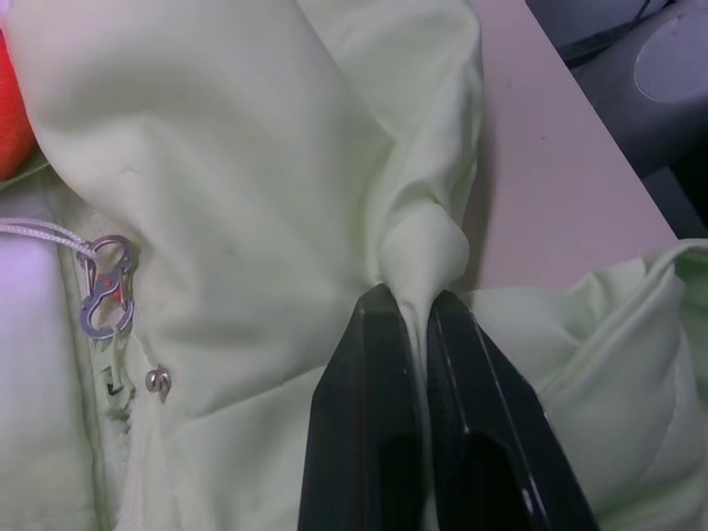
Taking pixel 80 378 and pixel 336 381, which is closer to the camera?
pixel 336 381

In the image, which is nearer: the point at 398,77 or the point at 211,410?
the point at 211,410

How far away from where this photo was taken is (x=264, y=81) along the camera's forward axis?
105mm

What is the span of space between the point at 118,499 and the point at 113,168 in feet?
0.27

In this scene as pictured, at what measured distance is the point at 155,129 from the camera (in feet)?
0.36

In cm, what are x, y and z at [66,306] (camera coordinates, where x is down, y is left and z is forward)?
(1.2, 8.5, 12.8)

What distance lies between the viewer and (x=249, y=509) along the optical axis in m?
0.08

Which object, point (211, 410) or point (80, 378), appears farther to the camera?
point (80, 378)

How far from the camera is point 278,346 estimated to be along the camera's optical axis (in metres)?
0.09

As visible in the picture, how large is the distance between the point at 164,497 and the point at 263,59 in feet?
0.33

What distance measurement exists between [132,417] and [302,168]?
0.08m

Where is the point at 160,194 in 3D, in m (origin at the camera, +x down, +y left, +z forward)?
(-0.017, 0.046, 0.103)

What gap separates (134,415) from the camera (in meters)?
0.11

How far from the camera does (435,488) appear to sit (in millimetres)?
68

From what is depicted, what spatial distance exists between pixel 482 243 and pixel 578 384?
0.04 m

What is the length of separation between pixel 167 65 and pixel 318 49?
38 millimetres

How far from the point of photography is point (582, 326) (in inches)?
3.93

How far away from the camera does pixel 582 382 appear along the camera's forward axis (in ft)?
0.29

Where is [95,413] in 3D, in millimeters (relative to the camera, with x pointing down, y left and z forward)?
(39, 70, 116)

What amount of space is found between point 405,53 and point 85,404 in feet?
0.43

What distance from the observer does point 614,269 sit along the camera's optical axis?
0.382 ft
